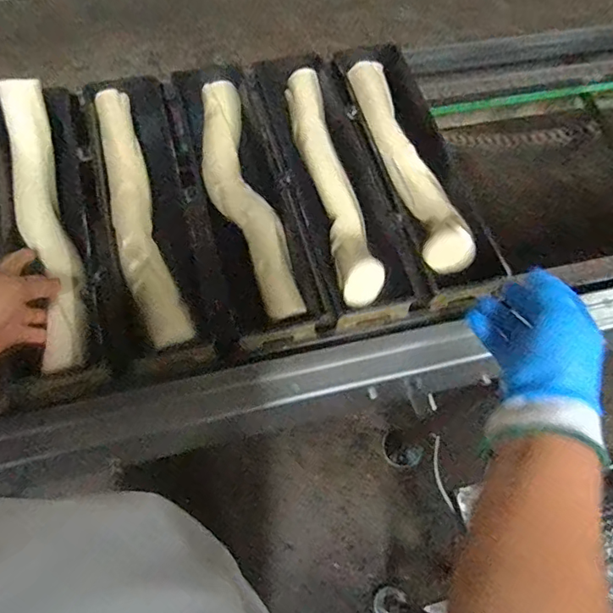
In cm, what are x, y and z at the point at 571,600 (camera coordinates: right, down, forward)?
(14.9, 16.7, 28.1)

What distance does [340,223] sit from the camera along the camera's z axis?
606 mm

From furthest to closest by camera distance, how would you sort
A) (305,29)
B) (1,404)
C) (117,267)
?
(305,29) → (117,267) → (1,404)

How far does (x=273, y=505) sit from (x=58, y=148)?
104.2 cm

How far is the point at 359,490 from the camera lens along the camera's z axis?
1.328 m

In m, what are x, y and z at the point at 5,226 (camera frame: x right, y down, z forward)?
(-0.355, -0.093, 0.576)

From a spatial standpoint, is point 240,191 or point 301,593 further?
point 301,593

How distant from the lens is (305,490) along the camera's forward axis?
4.374ft

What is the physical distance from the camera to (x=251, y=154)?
702 millimetres

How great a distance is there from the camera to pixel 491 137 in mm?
935

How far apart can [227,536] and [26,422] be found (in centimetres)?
94.9

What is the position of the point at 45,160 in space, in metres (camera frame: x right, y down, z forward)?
(-0.323, -0.179, 0.610)

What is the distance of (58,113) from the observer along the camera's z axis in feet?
2.046

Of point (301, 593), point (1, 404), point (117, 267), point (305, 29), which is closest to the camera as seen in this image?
point (1, 404)

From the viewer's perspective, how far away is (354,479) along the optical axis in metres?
1.342

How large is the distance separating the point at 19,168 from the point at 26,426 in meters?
0.319

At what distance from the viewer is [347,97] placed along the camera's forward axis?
2.226 ft

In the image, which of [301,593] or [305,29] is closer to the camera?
[301,593]

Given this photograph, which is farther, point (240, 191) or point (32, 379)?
point (240, 191)

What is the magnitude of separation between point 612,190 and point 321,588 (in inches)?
43.15

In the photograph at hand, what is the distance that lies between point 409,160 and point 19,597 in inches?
23.44

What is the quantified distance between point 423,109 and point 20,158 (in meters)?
0.561

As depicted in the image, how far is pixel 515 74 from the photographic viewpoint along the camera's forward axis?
81.4 centimetres
